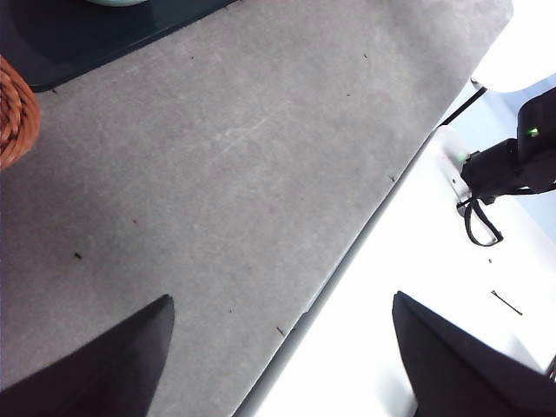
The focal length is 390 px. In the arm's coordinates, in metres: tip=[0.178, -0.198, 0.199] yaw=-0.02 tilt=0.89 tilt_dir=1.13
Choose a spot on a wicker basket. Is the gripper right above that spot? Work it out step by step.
Wicker basket: pixel (20, 112)
Spot straight below the gripper: (169, 351)
Offset right in the picture ≈ -0.107 m
Offset up in the picture ≈ 0.112 m
Picture right, in the arm's axes = (cos(yaw), sin(yaw)) = (cos(-0.02), sin(-0.02)) = (1.000, -0.020)
Picture up, in the arm's axes = (-sin(yaw), cos(yaw)) = (0.020, 1.000)
Move = offset right * picture right + offset up * picture up = -0.107 * (1.000, -0.020) + 0.112 * (0.020, 1.000) = (-0.105, 0.114) m
New position = tip + move = (0.178, -0.198) + (-0.105, 0.114) = (0.073, -0.084) m
Length of the move = sqrt((-0.105)^2 + 0.114^2) = 0.155 m
Lined up (within 0.02 m)? 0.155 >= 0.02, so no
